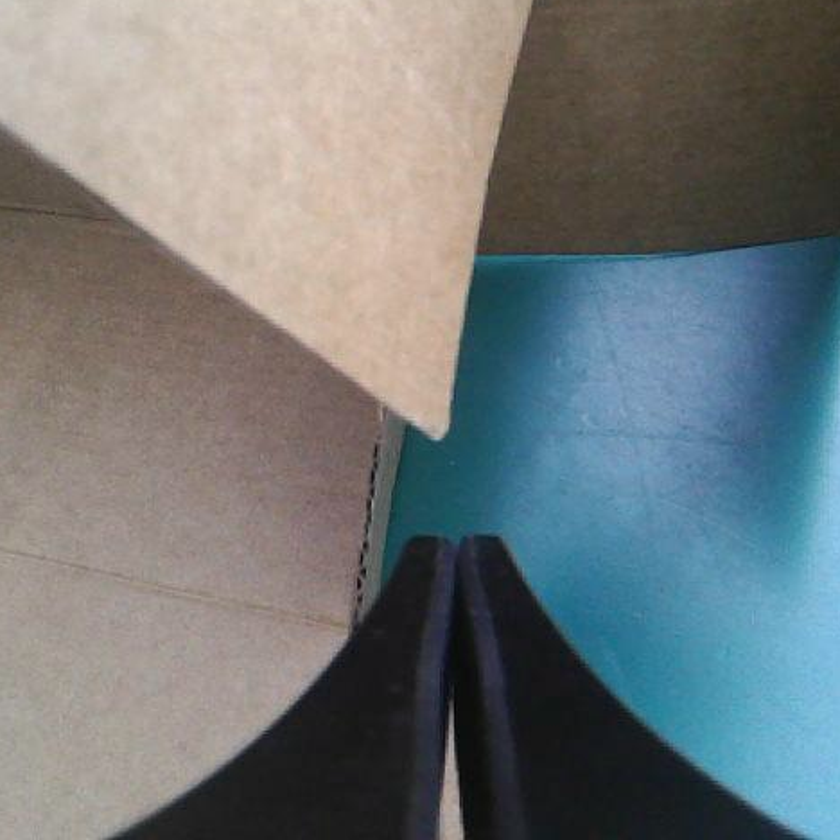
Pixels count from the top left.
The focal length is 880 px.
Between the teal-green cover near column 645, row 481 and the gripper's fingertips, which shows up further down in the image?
In the image, the gripper's fingertips appear further down.
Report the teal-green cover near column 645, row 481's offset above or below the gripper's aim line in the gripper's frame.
You'd move 0.033 m down.
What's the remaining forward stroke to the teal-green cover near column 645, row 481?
Close to 0.096 m.
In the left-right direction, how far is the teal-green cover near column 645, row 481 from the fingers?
Around 0.049 m right.
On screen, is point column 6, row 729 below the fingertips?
Yes.
